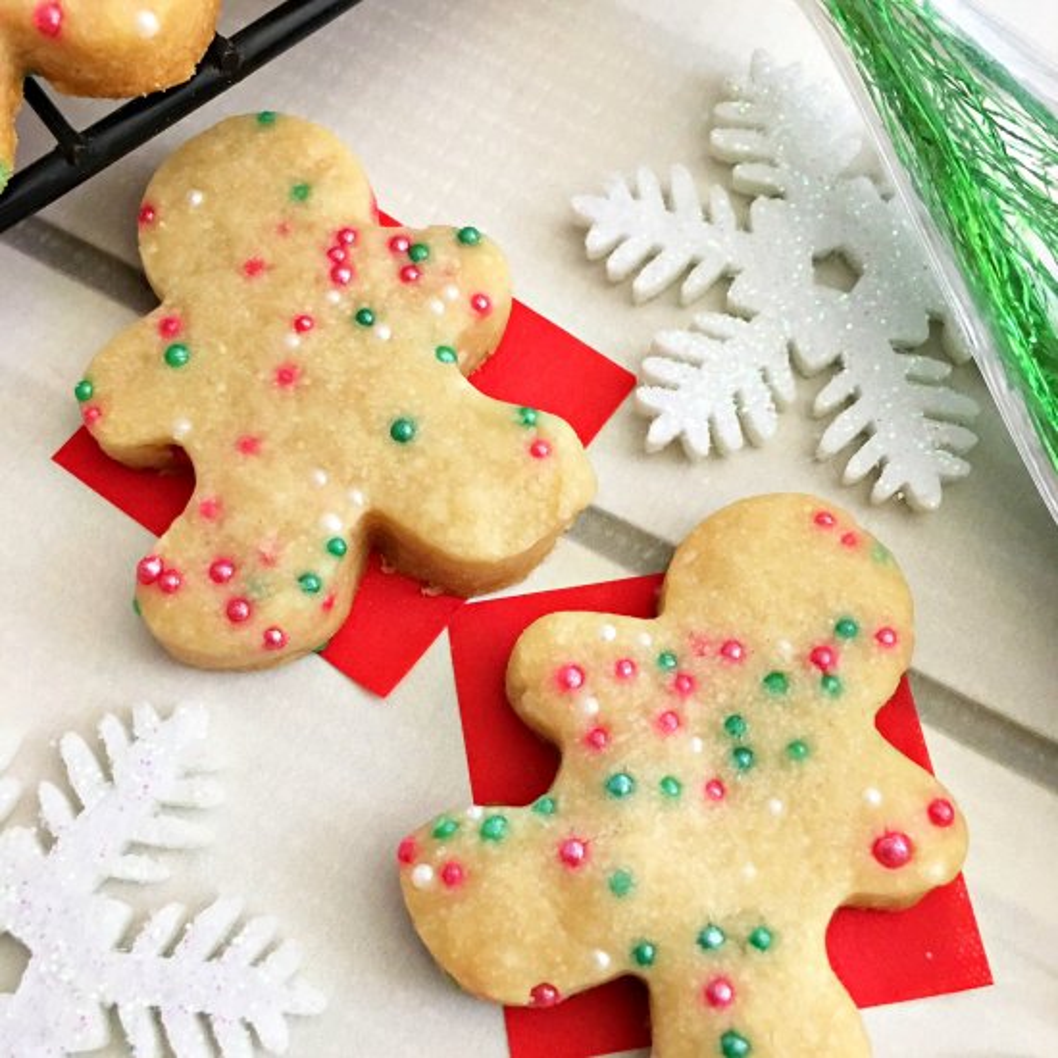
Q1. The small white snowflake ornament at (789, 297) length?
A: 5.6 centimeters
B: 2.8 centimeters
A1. A

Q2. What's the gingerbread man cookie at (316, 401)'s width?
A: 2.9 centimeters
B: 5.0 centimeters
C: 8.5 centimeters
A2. B

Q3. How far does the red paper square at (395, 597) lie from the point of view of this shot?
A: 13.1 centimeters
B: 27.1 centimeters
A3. B

